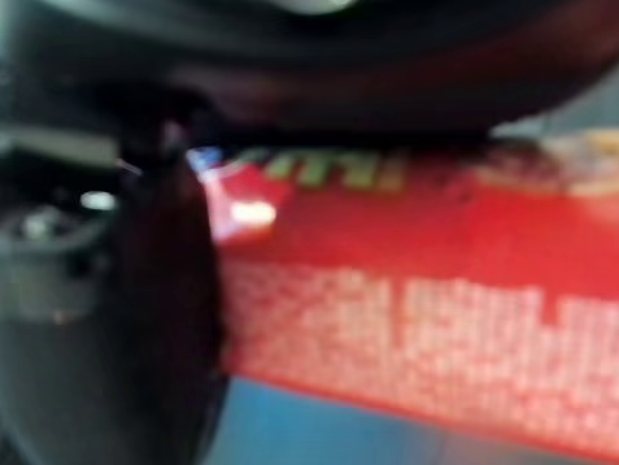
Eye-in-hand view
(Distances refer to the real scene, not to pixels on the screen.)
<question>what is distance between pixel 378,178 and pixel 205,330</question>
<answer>Approx. 42mm</answer>
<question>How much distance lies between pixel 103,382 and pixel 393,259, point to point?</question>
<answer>Approx. 50mm</answer>
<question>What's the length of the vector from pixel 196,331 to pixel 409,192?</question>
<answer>Approx. 45mm</answer>
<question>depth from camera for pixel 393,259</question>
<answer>Approx. 67mm</answer>
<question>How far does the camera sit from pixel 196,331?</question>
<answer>Approx. 71mm</answer>
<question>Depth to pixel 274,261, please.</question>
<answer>Approx. 71mm</answer>
